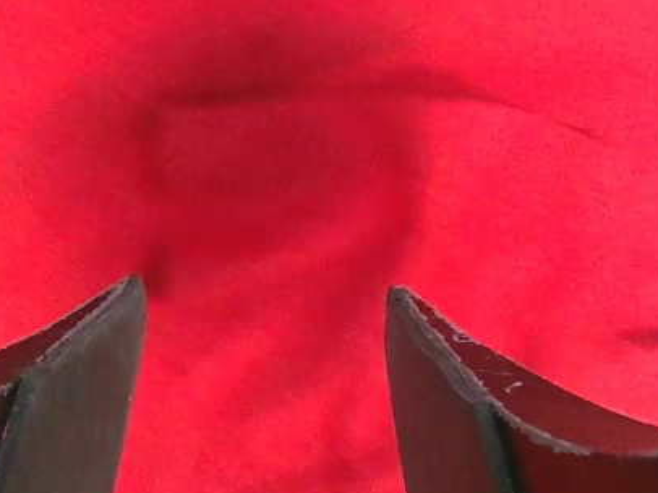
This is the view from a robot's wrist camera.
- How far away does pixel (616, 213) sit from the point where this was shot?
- 269mm
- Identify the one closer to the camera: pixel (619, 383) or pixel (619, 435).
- Pixel (619, 435)
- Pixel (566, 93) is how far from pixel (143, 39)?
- 155mm
